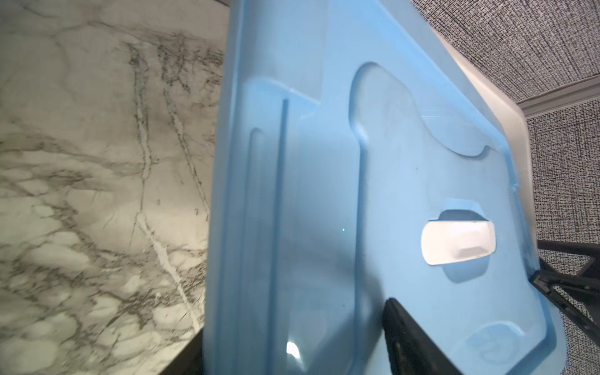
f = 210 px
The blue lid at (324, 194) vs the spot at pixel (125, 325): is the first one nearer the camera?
yes
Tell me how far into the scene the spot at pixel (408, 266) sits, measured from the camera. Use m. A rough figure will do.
approximately 0.11 m
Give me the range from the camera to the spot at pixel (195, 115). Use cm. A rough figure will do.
approximately 22 cm
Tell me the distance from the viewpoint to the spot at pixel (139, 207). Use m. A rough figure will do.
approximately 0.19 m
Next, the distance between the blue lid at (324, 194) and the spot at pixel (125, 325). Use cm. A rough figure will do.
approximately 22 cm
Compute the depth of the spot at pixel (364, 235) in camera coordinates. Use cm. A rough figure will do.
approximately 10 cm
